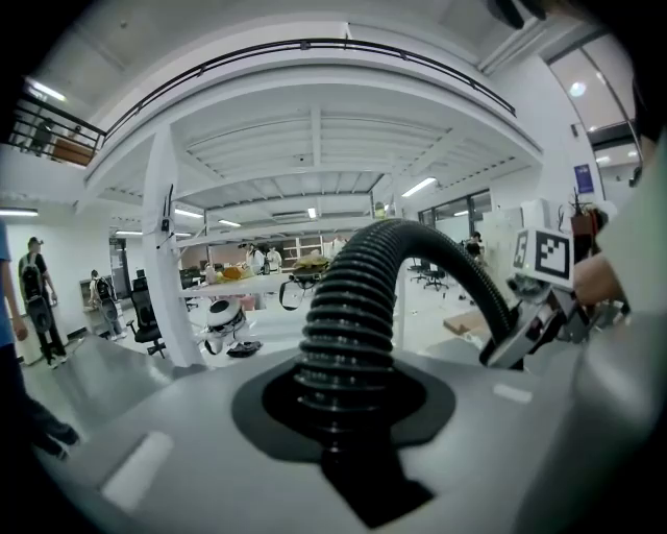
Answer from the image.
Along the camera's viewing axis, the point at (331, 126) is 1.69 m out.
The camera is separated from the point at (460, 147) by 1.96 m.
From where the picture was taken, the point at (331, 178) is about 1.25 m away.
Comparing how far the point at (283, 280) and the point at (464, 166) are from the camera, the nearer is the point at (283, 280).
The distance from the camera to the point at (422, 142) comes out to 1.99 m.
